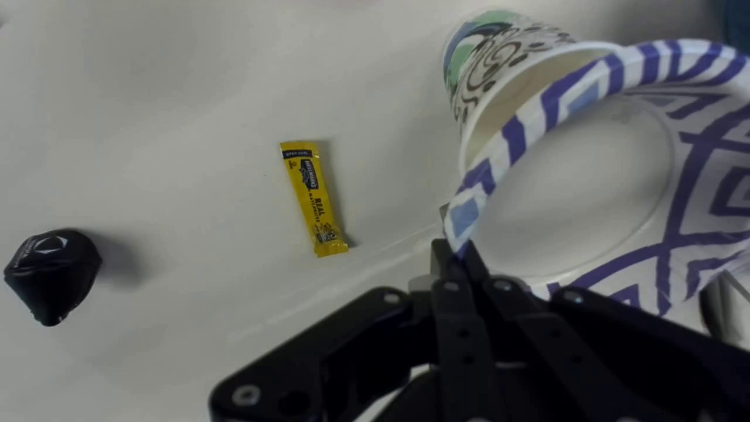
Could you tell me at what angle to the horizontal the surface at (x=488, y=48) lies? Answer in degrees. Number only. 81
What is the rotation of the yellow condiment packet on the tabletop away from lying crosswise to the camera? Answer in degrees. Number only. 79
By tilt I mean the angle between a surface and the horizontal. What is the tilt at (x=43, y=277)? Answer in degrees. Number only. 28
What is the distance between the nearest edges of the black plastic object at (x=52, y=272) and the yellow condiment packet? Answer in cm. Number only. 16.2
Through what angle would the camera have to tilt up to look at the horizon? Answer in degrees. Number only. 51
